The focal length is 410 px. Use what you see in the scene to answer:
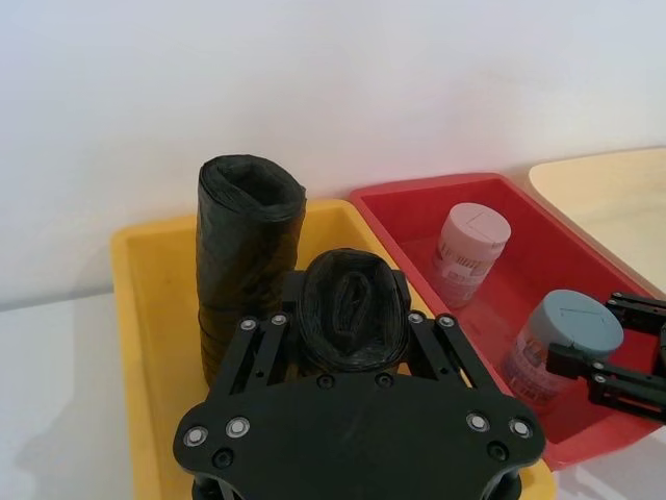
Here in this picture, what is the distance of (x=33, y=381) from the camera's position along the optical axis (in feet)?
0.879

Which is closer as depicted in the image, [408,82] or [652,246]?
[408,82]

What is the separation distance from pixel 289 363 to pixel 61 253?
0.246 m

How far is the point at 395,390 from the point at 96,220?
0.897 feet

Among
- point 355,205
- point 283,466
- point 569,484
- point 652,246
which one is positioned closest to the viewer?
point 283,466

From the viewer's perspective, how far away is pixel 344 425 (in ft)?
0.333

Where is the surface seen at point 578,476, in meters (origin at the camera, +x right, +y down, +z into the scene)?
(0.172, 0.157, 0.283)

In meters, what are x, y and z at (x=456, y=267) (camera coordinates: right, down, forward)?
(0.107, 0.014, 0.351)

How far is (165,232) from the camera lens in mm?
304

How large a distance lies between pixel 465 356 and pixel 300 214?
94 mm

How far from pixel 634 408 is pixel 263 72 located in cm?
29.5

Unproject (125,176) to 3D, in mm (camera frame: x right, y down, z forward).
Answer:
(-145, -52, 285)

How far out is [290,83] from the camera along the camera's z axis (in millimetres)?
283

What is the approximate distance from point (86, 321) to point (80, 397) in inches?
2.52

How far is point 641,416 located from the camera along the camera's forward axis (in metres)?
0.216

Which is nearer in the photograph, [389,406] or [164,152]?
[389,406]

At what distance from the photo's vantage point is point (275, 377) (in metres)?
0.137

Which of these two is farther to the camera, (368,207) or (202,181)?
(368,207)

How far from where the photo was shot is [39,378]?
0.270 metres

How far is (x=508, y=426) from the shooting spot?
100mm

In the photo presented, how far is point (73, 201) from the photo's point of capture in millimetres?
283

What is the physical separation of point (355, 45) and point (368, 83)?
0.102 feet

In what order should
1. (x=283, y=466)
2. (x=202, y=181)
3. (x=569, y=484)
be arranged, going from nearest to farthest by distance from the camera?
(x=283, y=466)
(x=202, y=181)
(x=569, y=484)
